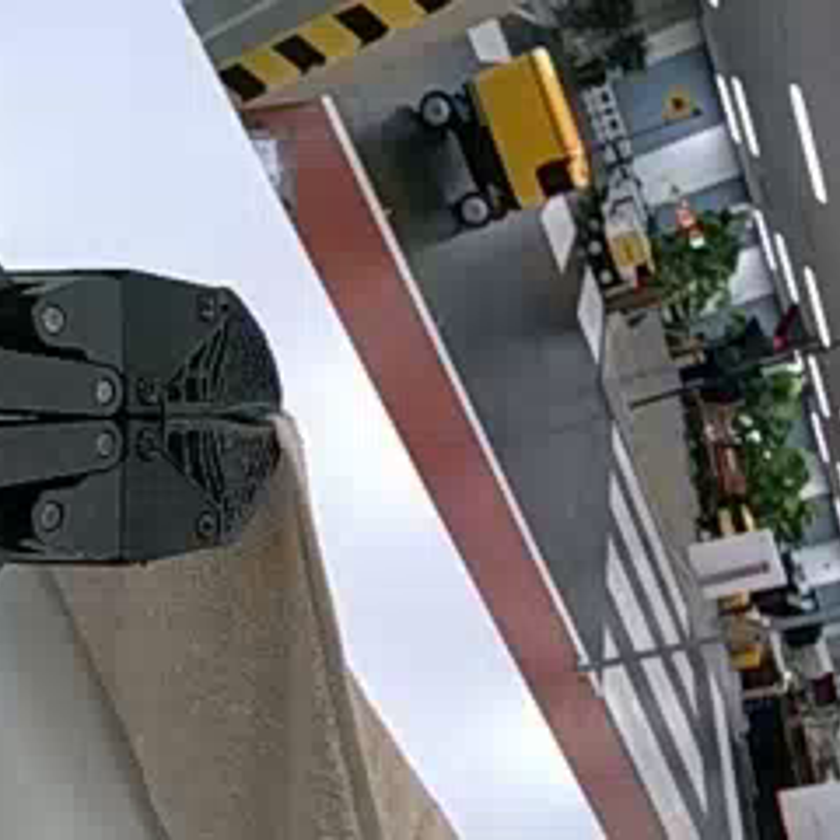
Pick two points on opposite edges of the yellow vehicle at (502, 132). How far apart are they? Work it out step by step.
Real span ≈ 69.8 cm
Opposite edges: (481, 74), (530, 206)
Apparent span = √((530 - 481)² + (206 - 74)²) = 141 px
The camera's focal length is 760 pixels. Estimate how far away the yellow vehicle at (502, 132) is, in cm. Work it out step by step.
Depth = focal length × real span / apparent span = 760 × 69.8 / 141 = 376.2 cm
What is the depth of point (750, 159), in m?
9.925
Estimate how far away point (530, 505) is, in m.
3.792
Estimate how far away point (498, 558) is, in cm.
318.5
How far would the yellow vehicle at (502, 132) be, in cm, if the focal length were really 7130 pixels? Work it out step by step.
Depth = focal length × real span / apparent span = 7130 × 69.8 / 141 = 3529.6 cm
